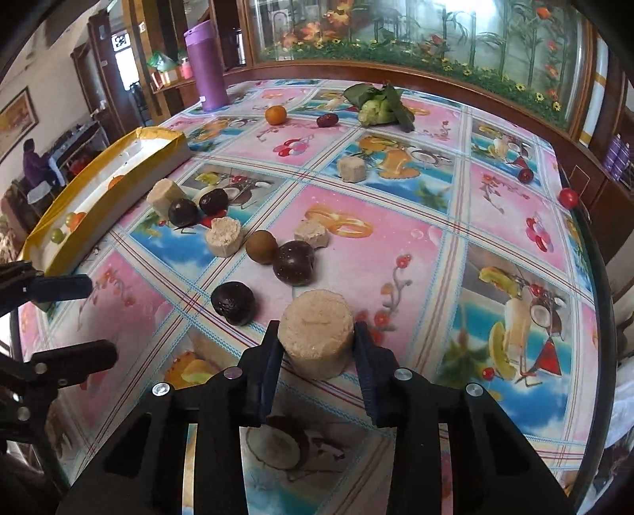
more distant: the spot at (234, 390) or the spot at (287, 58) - The spot at (287, 58)
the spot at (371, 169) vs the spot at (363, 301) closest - The spot at (363, 301)
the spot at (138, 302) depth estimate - 15.0 cm
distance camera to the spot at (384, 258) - 16.0 cm
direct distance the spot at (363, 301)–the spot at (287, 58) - 145.3 cm
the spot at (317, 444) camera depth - 9.6 cm
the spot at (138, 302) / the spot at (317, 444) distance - 15.8 cm
